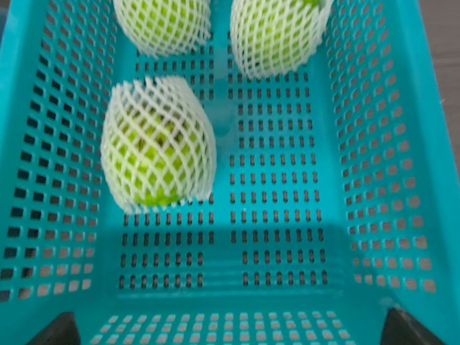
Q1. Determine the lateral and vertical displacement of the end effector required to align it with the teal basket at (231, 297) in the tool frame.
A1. 0.007 meters left and 0.122 meters down.

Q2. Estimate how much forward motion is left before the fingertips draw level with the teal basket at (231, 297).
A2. 0.108 meters.

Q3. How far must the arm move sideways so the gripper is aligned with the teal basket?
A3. 0.007 meters left.

